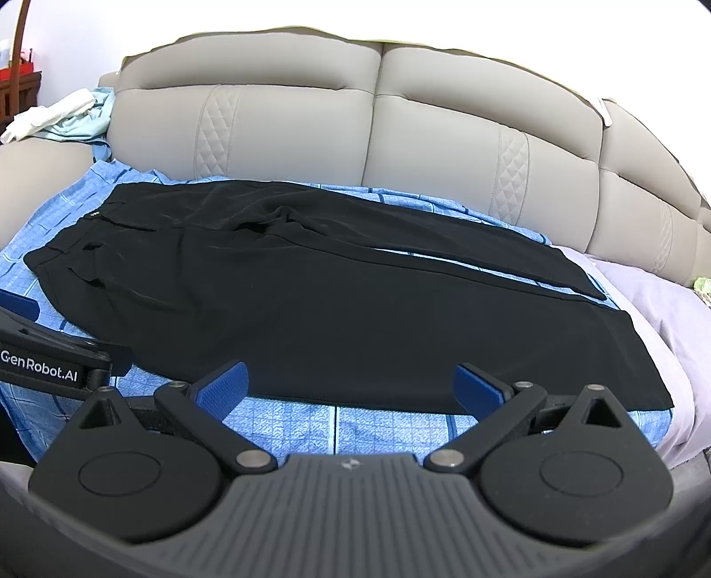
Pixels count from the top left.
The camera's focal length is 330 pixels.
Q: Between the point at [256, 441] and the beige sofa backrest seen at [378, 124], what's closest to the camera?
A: The point at [256, 441].
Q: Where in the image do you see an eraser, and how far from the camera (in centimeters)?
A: This image doesn't seem to have an eraser in it.
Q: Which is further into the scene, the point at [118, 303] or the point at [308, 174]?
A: The point at [308, 174].
